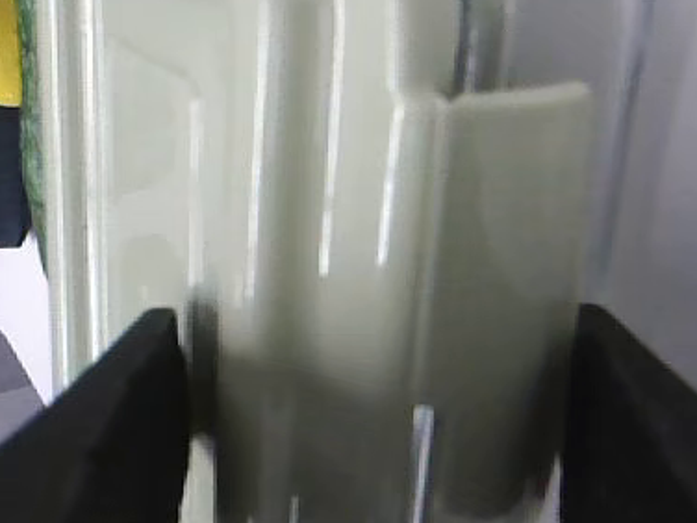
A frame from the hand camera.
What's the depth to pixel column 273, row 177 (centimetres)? I'd estimate 9 cm.
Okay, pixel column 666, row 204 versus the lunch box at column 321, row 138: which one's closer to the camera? The lunch box at column 321, row 138 is the nearer one.
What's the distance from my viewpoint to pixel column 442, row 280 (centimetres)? That's 8 cm.
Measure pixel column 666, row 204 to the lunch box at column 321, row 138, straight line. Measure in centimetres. Approximately 6 cm.
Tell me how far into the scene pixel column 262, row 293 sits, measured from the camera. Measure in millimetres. The camera is 92 mm from pixel column 262, row 293.
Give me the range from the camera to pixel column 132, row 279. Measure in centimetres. Estimated at 13 cm.
